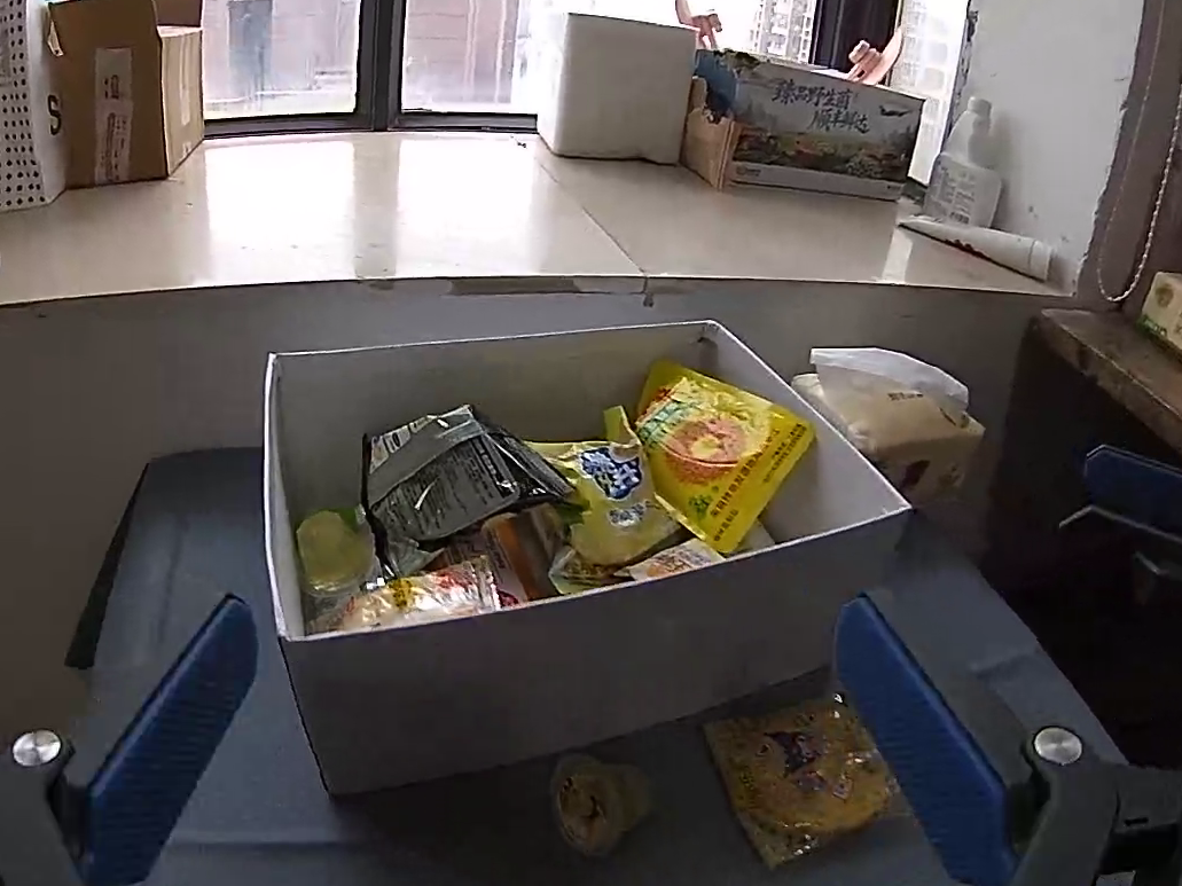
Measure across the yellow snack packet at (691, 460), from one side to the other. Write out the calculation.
Actual size ≈ 8.3 cm
Edges: (663, 501), (742, 390)
Size in the image = √((742 - 663)² + (501 - 390)²) = 136 px
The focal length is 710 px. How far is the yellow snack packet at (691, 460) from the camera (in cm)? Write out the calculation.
Depth = focal length · actual size / size in the image = 710 · 8.3 / 136 = 43.3 cm
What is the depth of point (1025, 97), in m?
0.670
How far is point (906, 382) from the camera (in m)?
0.445
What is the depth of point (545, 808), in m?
0.286
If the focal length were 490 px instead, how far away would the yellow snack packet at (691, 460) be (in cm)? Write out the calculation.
Depth = focal length · actual size / size in the image = 490 · 8.3 / 136 = 29.9 cm
